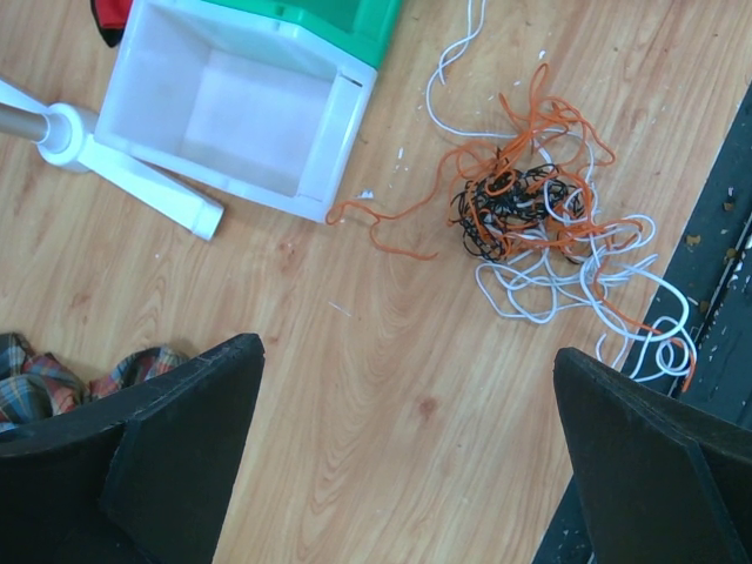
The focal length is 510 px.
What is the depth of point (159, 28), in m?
0.384
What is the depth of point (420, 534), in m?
0.393
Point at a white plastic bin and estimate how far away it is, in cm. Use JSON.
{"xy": [235, 106], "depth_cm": 43.4}
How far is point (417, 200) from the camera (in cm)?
39.4
